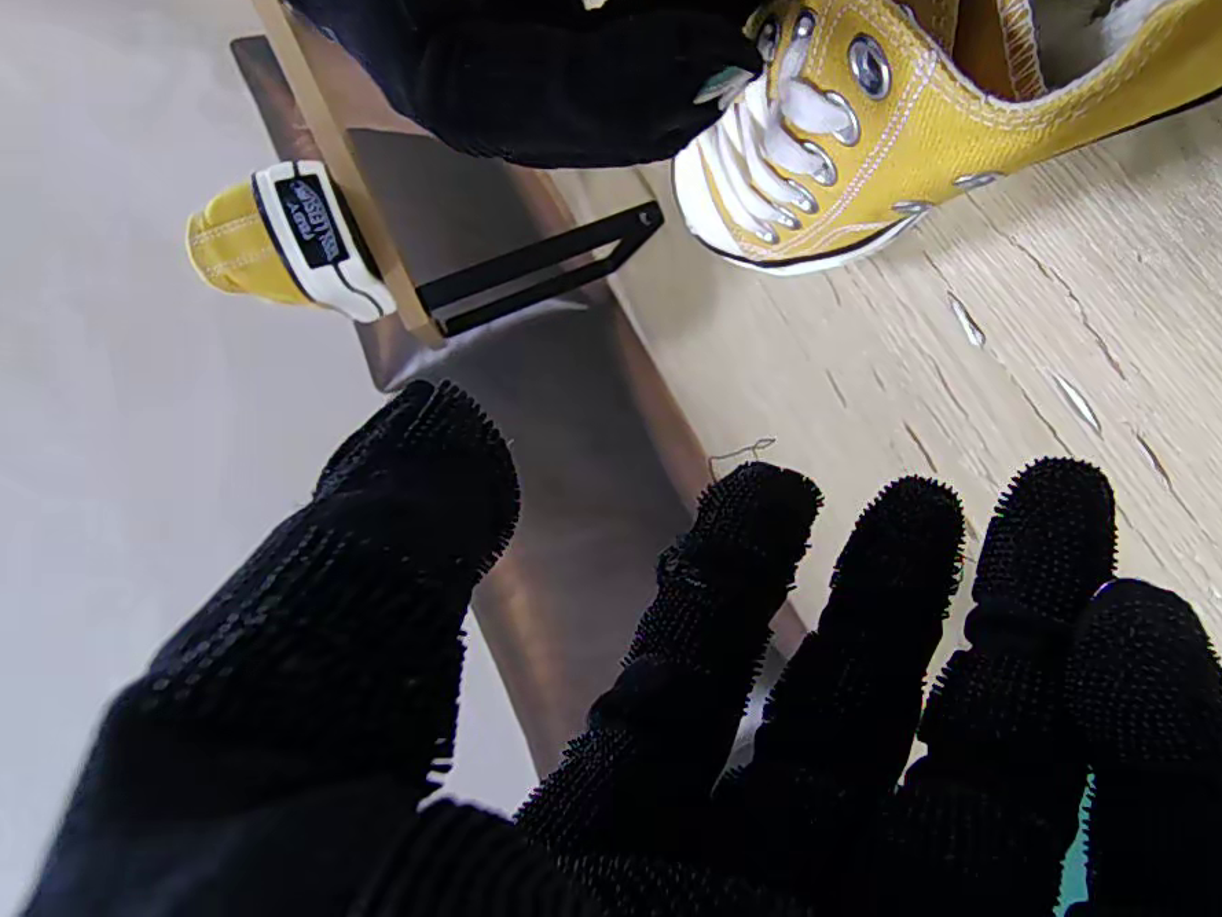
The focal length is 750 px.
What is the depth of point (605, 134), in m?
0.129
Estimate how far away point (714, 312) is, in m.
0.435
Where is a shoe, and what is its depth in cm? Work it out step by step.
Position in the image: (278, 252)
Opposite edges: (228, 292), (354, 226)
Size in pixels = sqrt((354 - 228)^2 + (292 - 226)^2) = 142 px
Real size ≈ 6.6 cm
Depth = focal length * real size / size in pixels = 750 * 6.6 / 142 = 34.9 cm
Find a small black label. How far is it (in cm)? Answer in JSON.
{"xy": [301, 193], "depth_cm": 36.0}
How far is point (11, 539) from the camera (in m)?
0.525
